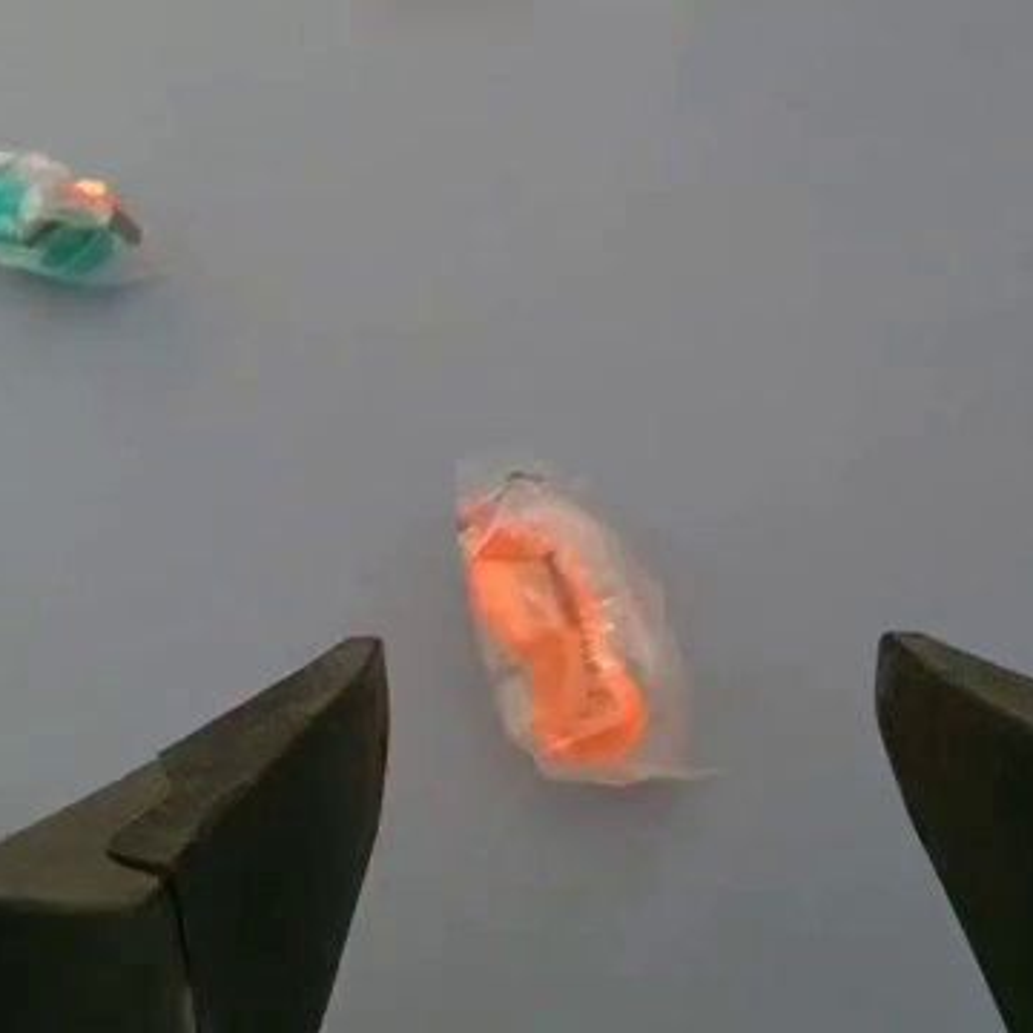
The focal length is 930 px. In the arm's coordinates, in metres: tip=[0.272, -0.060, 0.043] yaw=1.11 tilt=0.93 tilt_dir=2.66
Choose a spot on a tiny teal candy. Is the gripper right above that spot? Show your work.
Tiny teal candy: pixel (47, 225)
Going straight down, the gripper lands at: (591, 827)
Offset right in the image: about -0.124 m
Offset up in the image: about 0.133 m
Image right, in the arm's axes = (cos(yaw), sin(yaw)) = (cos(1.11), sin(1.11)) = (0.445, 0.896)
Image up, in the arm's axes = (-sin(yaw), cos(yaw)) = (-0.896, 0.445)
Move = offset right * image right + offset up * image up = -0.124 * (0.445, 0.896) + 0.133 * (-0.896, 0.445) = (-0.174, -0.052) m
Target = tip + move = (0.272, -0.060) + (-0.174, -0.052) = (0.098, -0.112) m
Distance to move = sqrt((-0.174)^2 + (-0.052)^2) = 0.182 m
Lined up (within 0.02 m)? 0.182 >= 0.02, so no
